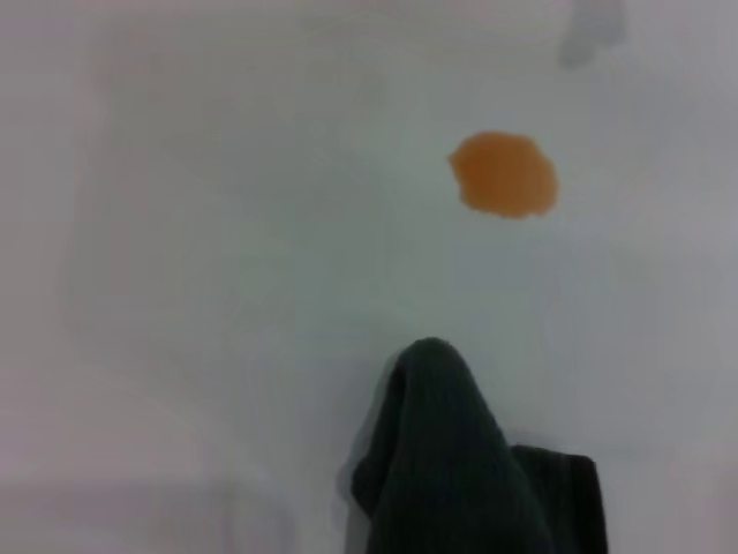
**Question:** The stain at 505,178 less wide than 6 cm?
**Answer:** yep

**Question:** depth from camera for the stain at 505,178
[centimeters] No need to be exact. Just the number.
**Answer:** 26

